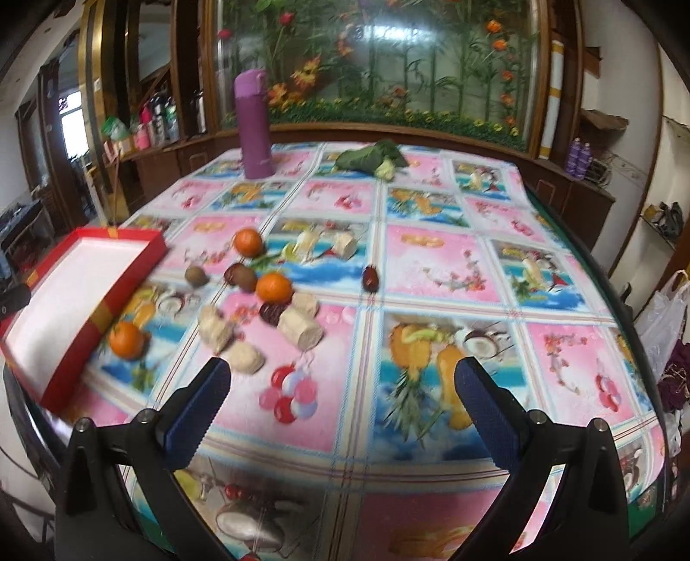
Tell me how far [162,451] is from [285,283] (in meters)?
0.18

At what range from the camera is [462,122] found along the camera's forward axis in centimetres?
109.1

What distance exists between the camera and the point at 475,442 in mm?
136

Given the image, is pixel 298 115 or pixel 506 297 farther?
pixel 298 115

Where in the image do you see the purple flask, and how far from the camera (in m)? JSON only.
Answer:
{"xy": [254, 124], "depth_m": 0.413}

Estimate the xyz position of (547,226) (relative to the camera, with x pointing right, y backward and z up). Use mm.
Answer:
(385, -378, 109)

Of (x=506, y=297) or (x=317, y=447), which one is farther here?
(x=506, y=297)

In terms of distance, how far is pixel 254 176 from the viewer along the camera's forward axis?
480mm

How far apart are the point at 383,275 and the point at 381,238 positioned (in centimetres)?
6.8

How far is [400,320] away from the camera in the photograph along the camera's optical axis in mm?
221

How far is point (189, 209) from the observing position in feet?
1.31

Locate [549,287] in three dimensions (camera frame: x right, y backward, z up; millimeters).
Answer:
(255, -253, -3)

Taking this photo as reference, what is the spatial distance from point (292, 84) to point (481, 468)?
1.53 m

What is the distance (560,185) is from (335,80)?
4.268 ft

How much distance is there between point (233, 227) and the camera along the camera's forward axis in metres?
0.34

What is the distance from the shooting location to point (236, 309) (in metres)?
0.23

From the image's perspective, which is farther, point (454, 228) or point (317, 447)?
point (454, 228)

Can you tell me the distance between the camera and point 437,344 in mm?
201
